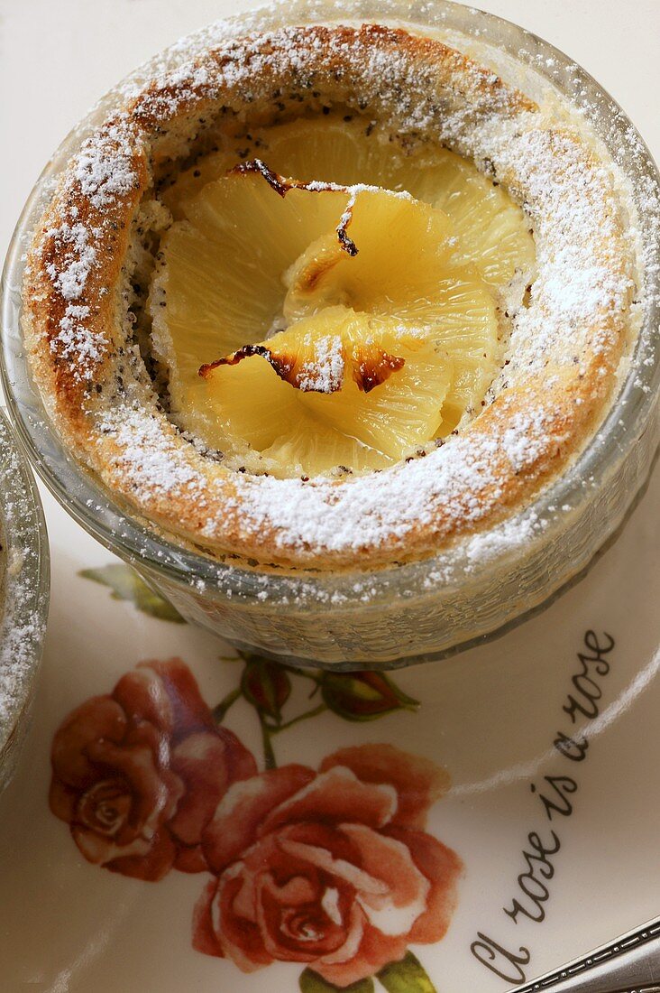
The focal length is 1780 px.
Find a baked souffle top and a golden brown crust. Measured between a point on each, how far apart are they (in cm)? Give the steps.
Baked souffle top: at (332, 298), depth ~ 24.0 cm
Golden brown crust: at (123, 387), depth ~ 23.5 cm
Offset across the image ~ 3.0 cm
Depth offset = 24.0 - 23.5 = 0.5 cm
Straight-line distance = sqrt(offset across the image**2 + depth offset**2) = sqrt(3.0**2 + 0.5**2) = 3.0 cm
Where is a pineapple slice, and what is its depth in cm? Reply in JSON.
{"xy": [394, 171], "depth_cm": 24.7}
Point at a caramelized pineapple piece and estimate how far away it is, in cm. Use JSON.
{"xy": [330, 394], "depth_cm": 22.9}
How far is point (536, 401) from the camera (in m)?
0.22
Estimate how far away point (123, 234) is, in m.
0.24
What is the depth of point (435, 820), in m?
0.25
